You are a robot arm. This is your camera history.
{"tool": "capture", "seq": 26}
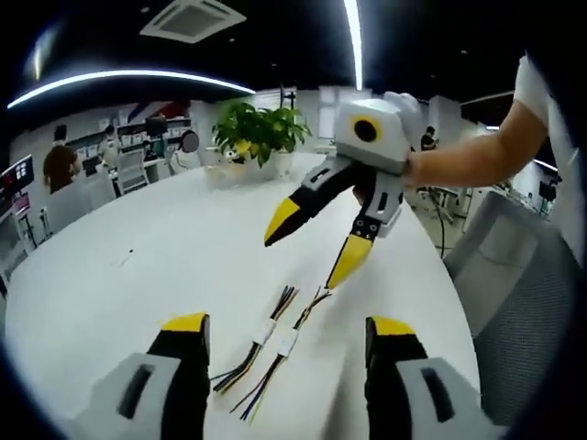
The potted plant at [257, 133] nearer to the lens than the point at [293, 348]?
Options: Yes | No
No
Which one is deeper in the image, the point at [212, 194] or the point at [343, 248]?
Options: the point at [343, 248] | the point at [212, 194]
the point at [212, 194]
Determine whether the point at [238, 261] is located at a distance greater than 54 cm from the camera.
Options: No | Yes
No
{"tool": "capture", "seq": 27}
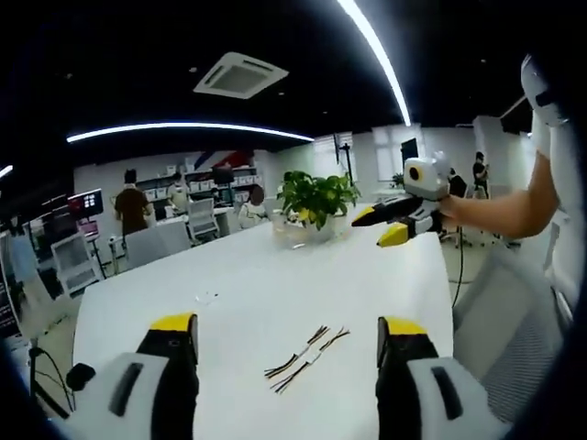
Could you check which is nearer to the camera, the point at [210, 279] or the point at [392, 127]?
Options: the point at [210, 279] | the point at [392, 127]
the point at [210, 279]
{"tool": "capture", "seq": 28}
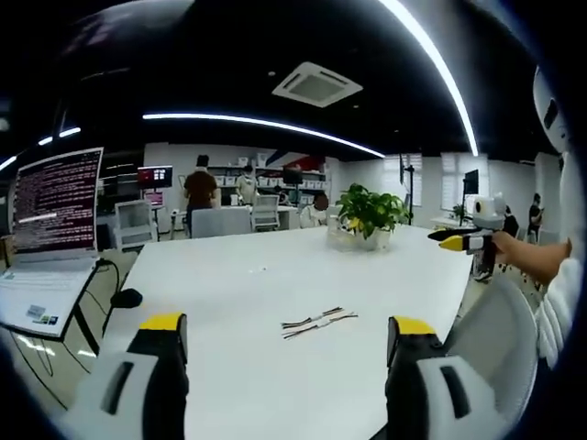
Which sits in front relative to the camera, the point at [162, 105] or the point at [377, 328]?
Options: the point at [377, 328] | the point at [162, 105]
the point at [377, 328]
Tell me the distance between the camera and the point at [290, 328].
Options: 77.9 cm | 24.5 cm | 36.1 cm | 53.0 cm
36.1 cm
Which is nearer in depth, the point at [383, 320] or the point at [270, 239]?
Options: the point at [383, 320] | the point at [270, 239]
the point at [383, 320]
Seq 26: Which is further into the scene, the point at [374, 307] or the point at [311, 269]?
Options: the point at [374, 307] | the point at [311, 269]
the point at [311, 269]
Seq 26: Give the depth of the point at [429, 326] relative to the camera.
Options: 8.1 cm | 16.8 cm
16.8 cm
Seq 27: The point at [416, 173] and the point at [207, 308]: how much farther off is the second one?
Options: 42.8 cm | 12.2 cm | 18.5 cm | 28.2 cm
18.5 cm
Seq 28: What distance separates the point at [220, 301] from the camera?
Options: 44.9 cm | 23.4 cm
44.9 cm
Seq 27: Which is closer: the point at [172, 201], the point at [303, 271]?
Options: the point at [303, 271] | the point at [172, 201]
the point at [303, 271]
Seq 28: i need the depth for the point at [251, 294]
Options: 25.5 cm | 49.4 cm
49.4 cm
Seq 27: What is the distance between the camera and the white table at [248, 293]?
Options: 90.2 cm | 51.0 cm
51.0 cm
